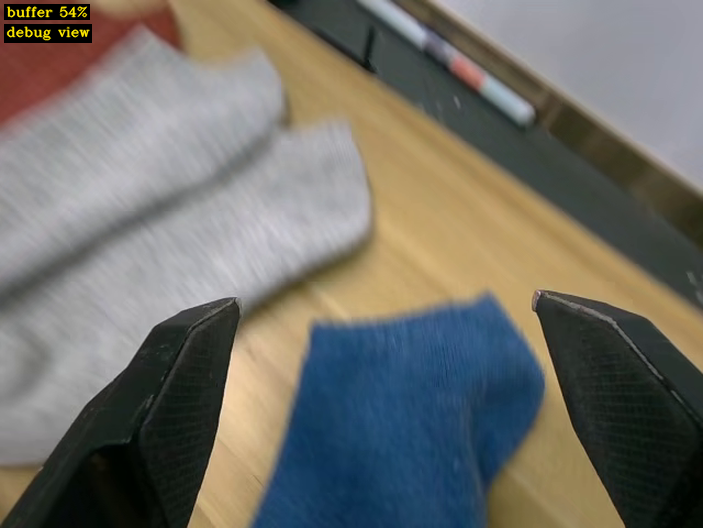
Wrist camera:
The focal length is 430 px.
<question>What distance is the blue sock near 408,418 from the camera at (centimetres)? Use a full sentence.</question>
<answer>The range from the camera to the blue sock near 408,418 is 15.3 centimeters.</answer>
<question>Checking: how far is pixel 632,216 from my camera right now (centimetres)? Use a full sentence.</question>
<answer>From where the picture was taken, pixel 632,216 is about 89.4 centimeters away.</answer>
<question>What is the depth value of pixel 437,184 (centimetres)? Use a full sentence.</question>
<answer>The camera sees pixel 437,184 at a depth of 20.3 centimeters.</answer>
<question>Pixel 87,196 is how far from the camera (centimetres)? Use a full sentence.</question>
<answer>Pixel 87,196 is at a depth of 18.5 centimeters.</answer>
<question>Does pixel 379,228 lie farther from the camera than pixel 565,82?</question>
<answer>No</answer>
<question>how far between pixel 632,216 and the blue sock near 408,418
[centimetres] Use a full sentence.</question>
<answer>The blue sock near 408,418 lies at a distance from pixel 632,216 of about 94.4 centimeters.</answer>
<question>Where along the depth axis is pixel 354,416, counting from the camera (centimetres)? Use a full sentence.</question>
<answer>The camera depth at pixel 354,416 is 15.0 centimeters.</answer>
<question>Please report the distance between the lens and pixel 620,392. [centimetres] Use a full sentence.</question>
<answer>The distance between the camera and pixel 620,392 comes out to 7.2 centimeters.</answer>
